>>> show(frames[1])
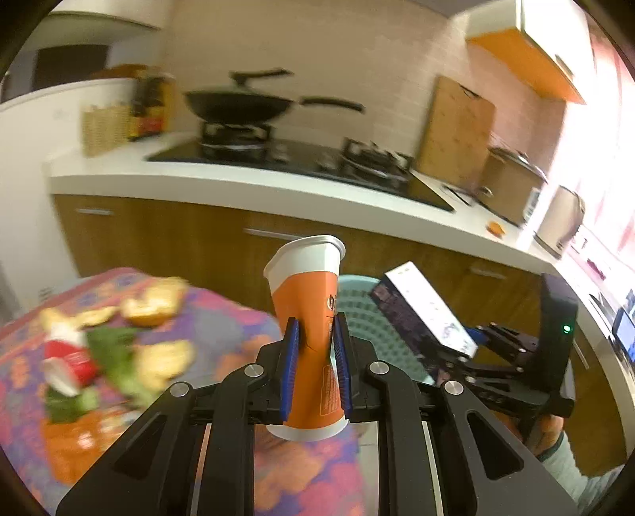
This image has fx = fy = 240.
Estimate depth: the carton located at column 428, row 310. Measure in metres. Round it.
0.22
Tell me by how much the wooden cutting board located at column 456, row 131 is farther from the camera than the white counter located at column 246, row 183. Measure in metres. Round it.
0.39
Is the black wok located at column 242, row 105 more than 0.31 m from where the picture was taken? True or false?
True.
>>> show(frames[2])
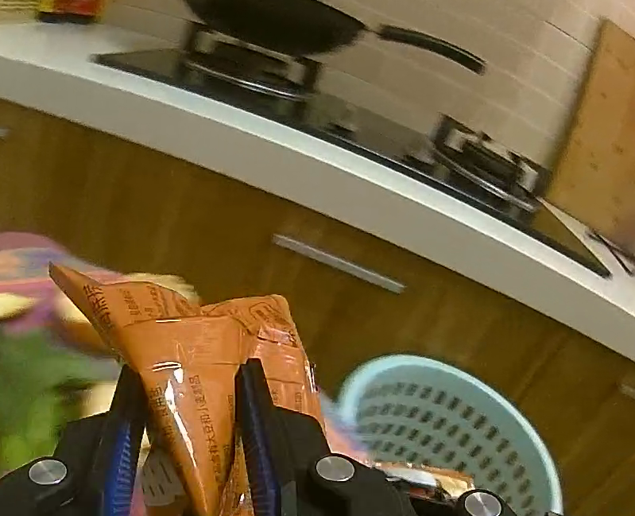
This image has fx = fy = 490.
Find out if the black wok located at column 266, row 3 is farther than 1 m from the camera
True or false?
False.
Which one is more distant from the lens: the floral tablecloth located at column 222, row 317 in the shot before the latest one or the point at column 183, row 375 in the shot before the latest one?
floral tablecloth located at column 222, row 317 in the shot before the latest one
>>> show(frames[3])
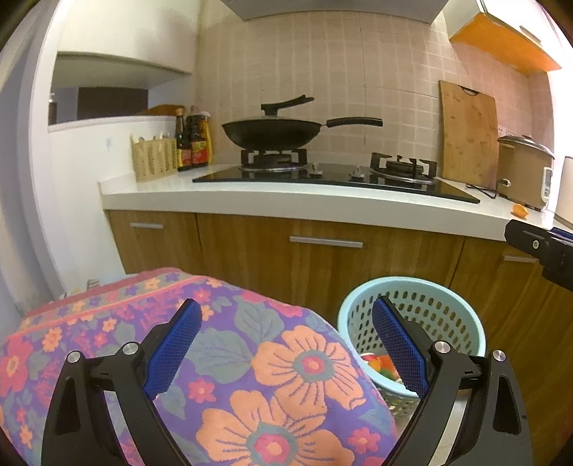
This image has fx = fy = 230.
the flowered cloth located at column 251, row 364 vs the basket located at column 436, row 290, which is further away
basket
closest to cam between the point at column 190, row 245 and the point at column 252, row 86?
point at column 190, row 245
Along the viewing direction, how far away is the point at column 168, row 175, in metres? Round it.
0.75
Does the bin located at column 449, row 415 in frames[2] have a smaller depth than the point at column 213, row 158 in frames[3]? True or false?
True.
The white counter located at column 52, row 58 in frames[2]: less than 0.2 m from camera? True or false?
False.
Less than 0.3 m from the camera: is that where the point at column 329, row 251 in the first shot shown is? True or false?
True.
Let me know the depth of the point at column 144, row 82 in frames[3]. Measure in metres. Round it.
0.82
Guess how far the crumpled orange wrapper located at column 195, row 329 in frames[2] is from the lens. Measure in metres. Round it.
0.12
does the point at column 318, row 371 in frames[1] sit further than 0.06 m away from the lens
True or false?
True.
